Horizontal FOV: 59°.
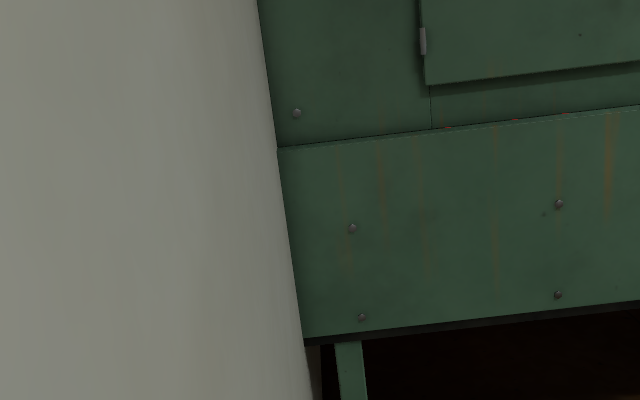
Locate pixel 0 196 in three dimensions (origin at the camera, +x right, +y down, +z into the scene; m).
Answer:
(-0.071, -0.001, 0.125)

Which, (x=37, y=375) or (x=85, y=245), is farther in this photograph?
(x=85, y=245)

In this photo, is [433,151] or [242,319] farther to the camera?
[433,151]

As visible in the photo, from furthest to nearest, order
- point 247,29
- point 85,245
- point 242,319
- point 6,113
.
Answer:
point 247,29
point 242,319
point 85,245
point 6,113

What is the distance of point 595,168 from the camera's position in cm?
93.4

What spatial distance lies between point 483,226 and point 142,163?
2.673 feet

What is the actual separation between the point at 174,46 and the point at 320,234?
0.673 metres

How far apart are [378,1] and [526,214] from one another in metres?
0.430

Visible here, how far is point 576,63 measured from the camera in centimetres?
89.5

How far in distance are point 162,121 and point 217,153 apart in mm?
130

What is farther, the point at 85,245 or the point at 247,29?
the point at 247,29

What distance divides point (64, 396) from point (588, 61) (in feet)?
3.077

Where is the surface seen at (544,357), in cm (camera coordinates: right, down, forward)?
(61.4, 43.1, 154.0)

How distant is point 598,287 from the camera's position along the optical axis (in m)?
0.998

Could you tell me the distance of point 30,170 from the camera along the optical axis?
0.139 m

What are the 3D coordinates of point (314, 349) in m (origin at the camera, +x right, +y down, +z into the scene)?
(-0.013, 0.365, 1.375)

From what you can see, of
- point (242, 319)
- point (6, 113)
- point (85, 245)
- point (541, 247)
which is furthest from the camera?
point (541, 247)

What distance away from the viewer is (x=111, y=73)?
0.203m

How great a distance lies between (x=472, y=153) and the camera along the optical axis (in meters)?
0.921

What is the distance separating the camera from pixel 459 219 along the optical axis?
3.131 feet

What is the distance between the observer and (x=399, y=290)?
0.991m

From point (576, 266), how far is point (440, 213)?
265 mm

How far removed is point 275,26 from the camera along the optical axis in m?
0.885
